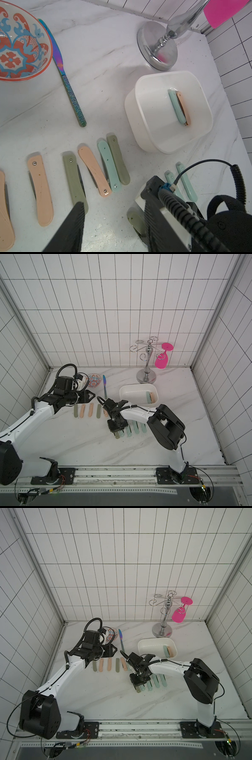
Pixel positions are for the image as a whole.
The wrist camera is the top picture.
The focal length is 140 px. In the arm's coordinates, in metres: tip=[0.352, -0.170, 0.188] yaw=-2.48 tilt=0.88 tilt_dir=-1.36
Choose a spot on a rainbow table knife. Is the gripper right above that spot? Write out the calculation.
Rainbow table knife: pixel (66, 80)
Where the gripper would land: (62, 186)
Offset right in the picture ≈ -0.010 m (as if seen from straight overhead; perspective puts the point's pixel right of the landing spot)
Offset up in the picture ≈ 0.186 m
Picture right, in the arm's axes = (cos(yaw), sin(yaw)) = (cos(-2.48), sin(-2.48)) = (-0.789, -0.614)
Picture up, in the arm's axes = (-sin(yaw), cos(yaw)) = (0.614, -0.789)
Move = offset right * picture right + offset up * picture up = -0.010 * (-0.789, -0.614) + 0.186 * (0.614, -0.789) = (0.122, -0.141) m
Goal = tip + move = (0.352, -0.170) + (0.122, -0.141) = (0.474, -0.311) m
Length of the move = sqrt(0.122^2 + (-0.141)^2) = 0.186 m
Lined up (within 0.02 m)? 0.186 >= 0.02, so no
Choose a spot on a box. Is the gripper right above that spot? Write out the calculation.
Box: pixel (136, 122)
Where the gripper would land: (62, 186)
Offset right in the picture ≈ 0.132 m
Offset up in the picture ≈ 0.116 m
Picture right, in the arm's axes = (cos(yaw), sin(yaw)) = (cos(-2.48), sin(-2.48)) = (-0.789, -0.614)
Picture up, in the arm's axes = (-sin(yaw), cos(yaw)) = (0.614, -0.789)
Move = offset right * picture right + offset up * picture up = 0.132 * (-0.789, -0.614) + 0.116 * (0.614, -0.789) = (-0.033, -0.173) m
Goal = tip + move = (0.352, -0.170) + (-0.033, -0.173) = (0.319, -0.343) m
Length of the move = sqrt((-0.033)^2 + (-0.173)^2) = 0.176 m
Lined up (within 0.02 m)? 0.176 >= 0.02, so no
